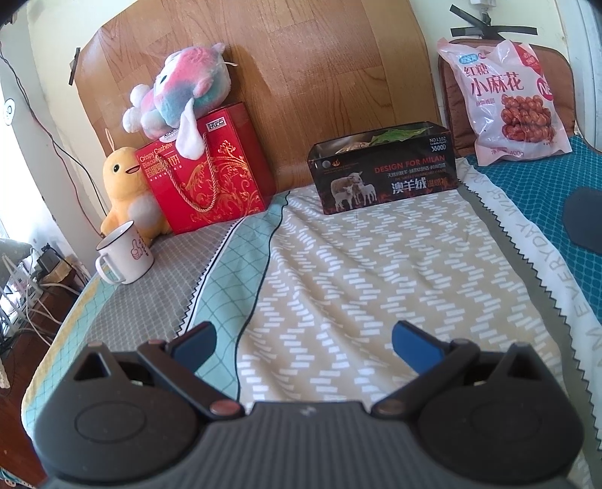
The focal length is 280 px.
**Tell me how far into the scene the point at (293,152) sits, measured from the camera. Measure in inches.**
Its depth is about 21.0 in.

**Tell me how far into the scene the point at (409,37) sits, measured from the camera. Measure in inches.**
Its depth is about 13.9 in.

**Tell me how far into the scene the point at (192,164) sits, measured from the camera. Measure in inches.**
Its depth is about 17.3 in.

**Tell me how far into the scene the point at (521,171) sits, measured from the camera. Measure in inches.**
Its depth is about 12.6 in.

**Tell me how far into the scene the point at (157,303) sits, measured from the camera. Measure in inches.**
Its depth is about 13.4 in.

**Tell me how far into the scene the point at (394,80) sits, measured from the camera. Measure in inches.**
Its depth is about 16.4 in.

